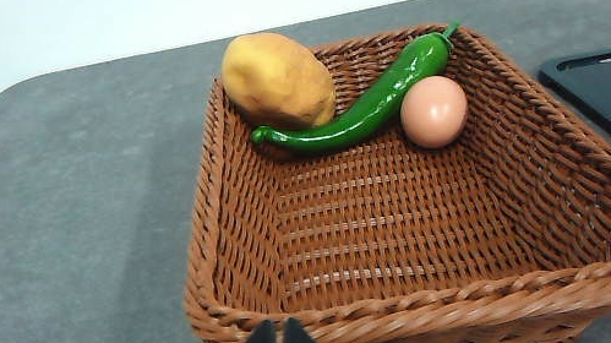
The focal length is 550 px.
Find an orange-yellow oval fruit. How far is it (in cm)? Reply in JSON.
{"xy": [277, 79], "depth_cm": 35.6}
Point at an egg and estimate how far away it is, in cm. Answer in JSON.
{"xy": [432, 110], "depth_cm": 35.6}
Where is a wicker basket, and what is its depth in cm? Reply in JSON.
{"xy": [247, 276], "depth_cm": 27.0}
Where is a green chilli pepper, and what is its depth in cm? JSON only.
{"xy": [369, 104], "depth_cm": 39.0}
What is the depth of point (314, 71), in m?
0.375
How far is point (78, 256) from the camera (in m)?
0.363
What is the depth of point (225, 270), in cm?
24.7
